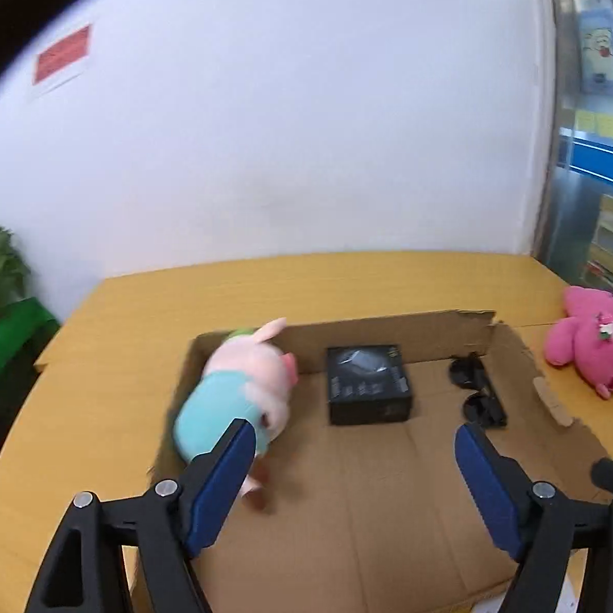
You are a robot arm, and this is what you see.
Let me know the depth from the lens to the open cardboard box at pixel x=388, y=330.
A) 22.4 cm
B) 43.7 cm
B) 43.7 cm
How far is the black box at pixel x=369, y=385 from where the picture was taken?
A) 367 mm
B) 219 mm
A) 367 mm
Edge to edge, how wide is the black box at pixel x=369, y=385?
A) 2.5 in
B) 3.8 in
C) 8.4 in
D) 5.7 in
B) 3.8 in
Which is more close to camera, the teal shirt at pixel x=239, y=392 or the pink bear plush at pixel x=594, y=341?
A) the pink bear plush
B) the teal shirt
B) the teal shirt
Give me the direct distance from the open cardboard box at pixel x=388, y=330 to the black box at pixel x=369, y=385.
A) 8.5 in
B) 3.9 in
B) 3.9 in
